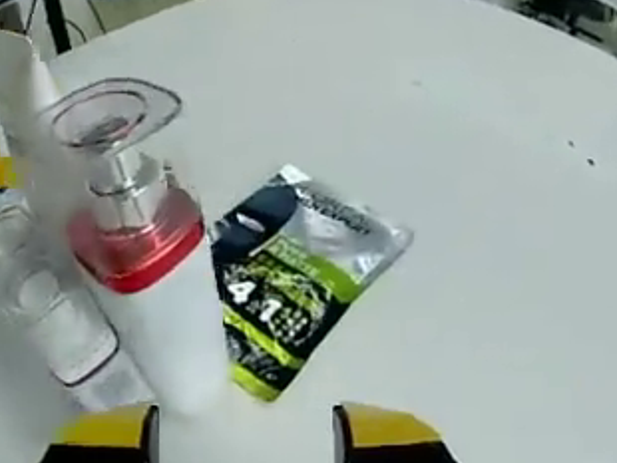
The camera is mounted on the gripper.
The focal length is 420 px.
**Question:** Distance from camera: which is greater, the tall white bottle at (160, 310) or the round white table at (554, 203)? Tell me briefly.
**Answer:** My answer is the round white table.

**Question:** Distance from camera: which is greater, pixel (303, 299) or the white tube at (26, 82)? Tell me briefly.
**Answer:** My answer is pixel (303, 299).

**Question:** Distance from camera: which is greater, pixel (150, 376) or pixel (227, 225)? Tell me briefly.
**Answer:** My answer is pixel (227, 225).

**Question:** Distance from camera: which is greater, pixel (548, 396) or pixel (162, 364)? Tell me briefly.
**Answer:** My answer is pixel (548, 396).

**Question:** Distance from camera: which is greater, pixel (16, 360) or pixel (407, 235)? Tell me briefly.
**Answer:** My answer is pixel (407, 235).

